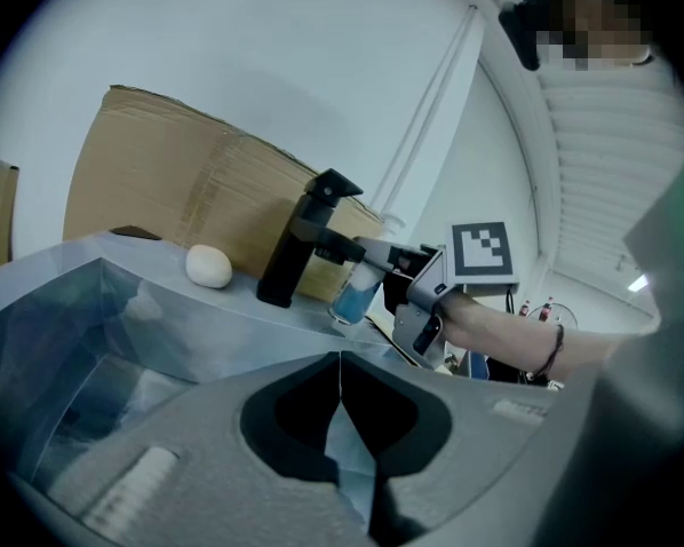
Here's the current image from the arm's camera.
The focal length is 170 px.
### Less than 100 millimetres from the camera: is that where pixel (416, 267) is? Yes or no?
No.

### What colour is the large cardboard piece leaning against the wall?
Light brown

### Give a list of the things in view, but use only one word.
Assortment

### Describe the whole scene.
A wide-angle view over a gripper's dark jaws shows a surface with a white rounded object, a tall black object and a clear bottle with blue liquid. A sheet of brown cardboard stands behind them against a white wall. On the right, a person's arm reaches in with a hand-held device, near a black and white square marker.

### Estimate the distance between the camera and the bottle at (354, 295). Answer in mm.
222 millimetres.

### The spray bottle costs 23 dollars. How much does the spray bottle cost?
23 dollars

